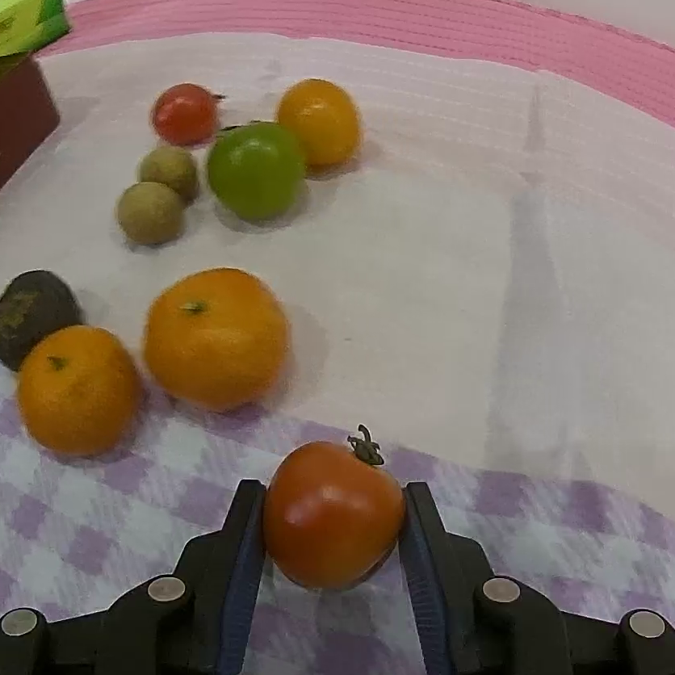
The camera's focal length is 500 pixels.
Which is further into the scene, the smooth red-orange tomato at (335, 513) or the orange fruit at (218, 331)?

the orange fruit

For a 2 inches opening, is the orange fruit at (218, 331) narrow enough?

yep

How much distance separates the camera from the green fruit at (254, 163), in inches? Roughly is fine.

6 inches

